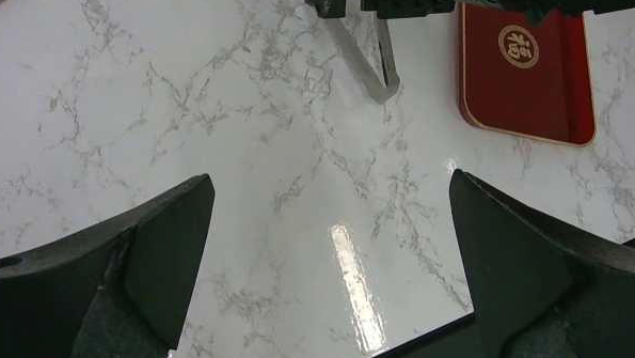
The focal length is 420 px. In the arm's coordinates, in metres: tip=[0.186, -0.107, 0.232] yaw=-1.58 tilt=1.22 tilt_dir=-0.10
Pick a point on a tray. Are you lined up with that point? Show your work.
Tray: at (525, 76)
Spot straight below the gripper: (263, 236)
Error right in the picture ≈ 0.288 m
Error up in the picture ≈ 0.185 m
Picture right, in the arm's axes = (cos(yaw), sin(yaw)) = (cos(-1.58), sin(-1.58)) = (-0.009, -1.000)
Picture up, in the arm's axes = (-sin(yaw), cos(yaw)) = (1.000, -0.009)
Move = error right * picture right + error up * picture up = 0.288 * (-0.009, -1.000) + 0.185 * (1.000, -0.009) = (0.182, -0.290) m
Target = tip + move = (0.186, -0.107) + (0.182, -0.290) = (0.368, -0.397) m
Distance to move = sqrt(0.182^2 + (-0.290)^2) = 0.342 m
Lined up (within 0.02 m)? 0.342 >= 0.02, so no
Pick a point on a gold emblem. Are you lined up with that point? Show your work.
Gold emblem: at (518, 45)
Spot straight below the gripper: (263, 236)
Error right in the picture ≈ 0.284 m
Error up in the picture ≈ 0.224 m
Picture right, in the arm's axes = (cos(yaw), sin(yaw)) = (cos(-1.58), sin(-1.58)) = (-0.009, -1.000)
Picture up, in the arm's axes = (-sin(yaw), cos(yaw)) = (1.000, -0.009)
Move = error right * picture right + error up * picture up = 0.284 * (-0.009, -1.000) + 0.224 * (1.000, -0.009) = (0.221, -0.286) m
Target = tip + move = (0.186, -0.107) + (0.221, -0.286) = (0.407, -0.393) m
Distance to move = sqrt(0.221^2 + (-0.286)^2) = 0.361 m
Lined up (within 0.02 m)? 0.361 >= 0.02, so no
